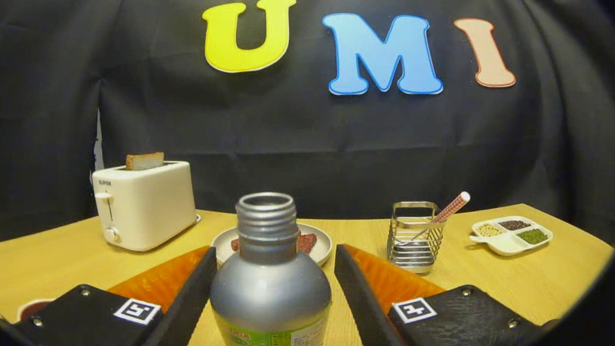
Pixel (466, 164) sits 23 in from the camera.
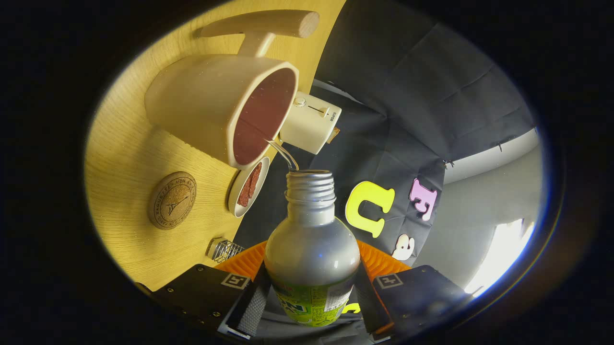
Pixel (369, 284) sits 3 in from the camera.
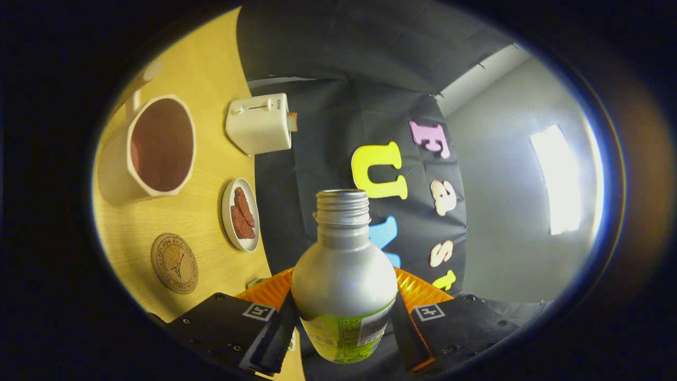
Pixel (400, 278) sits 4 in from the camera.
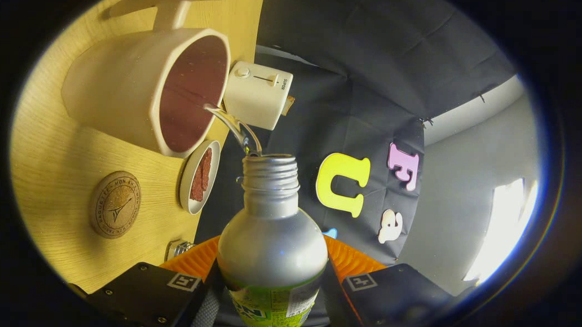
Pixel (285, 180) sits 3 in from the camera.
